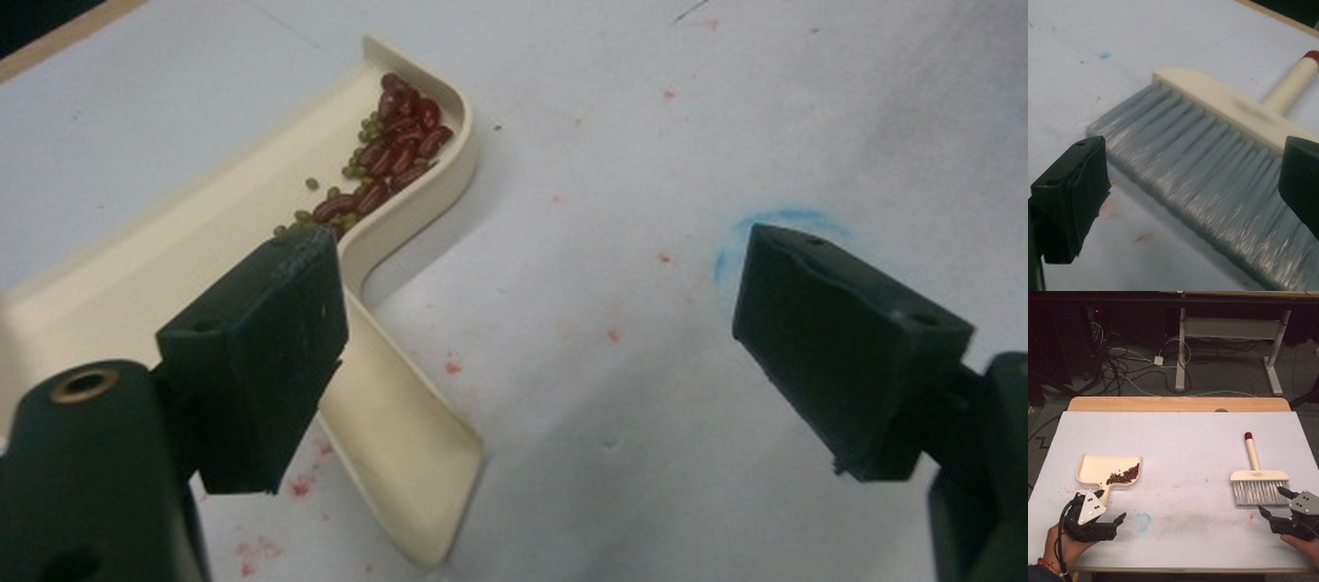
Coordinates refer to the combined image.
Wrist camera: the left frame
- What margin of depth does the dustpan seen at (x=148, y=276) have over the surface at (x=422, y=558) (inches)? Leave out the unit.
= 2.7
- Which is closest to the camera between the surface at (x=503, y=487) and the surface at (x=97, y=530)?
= surface at (x=97, y=530)
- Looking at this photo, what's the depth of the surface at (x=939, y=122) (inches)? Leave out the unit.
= 6.3
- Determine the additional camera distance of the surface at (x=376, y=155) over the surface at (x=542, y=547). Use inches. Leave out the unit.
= 3.0
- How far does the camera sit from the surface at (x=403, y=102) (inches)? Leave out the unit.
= 8.2
